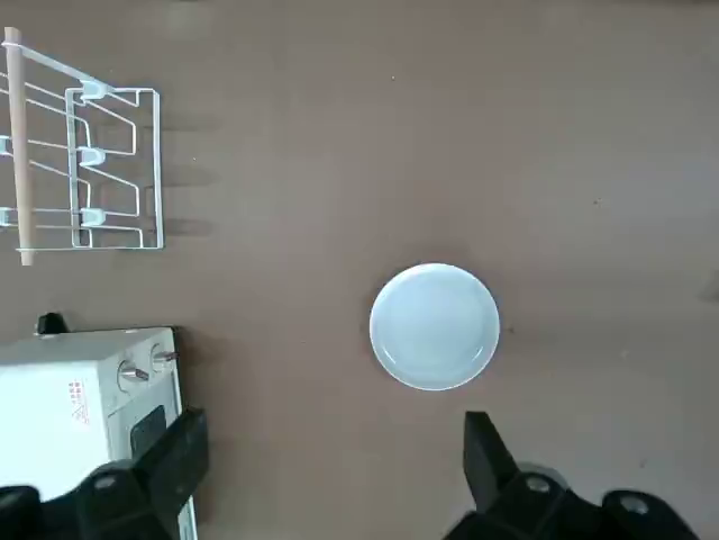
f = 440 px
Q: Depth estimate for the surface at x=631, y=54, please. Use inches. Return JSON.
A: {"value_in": 23}
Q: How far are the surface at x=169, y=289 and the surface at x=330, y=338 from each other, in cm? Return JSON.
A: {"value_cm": 26}
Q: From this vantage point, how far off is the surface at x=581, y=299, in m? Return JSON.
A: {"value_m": 0.63}
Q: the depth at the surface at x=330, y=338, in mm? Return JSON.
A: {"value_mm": 654}
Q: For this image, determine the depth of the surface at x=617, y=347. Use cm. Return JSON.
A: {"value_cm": 63}
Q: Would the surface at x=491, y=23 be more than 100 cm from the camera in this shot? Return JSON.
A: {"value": false}
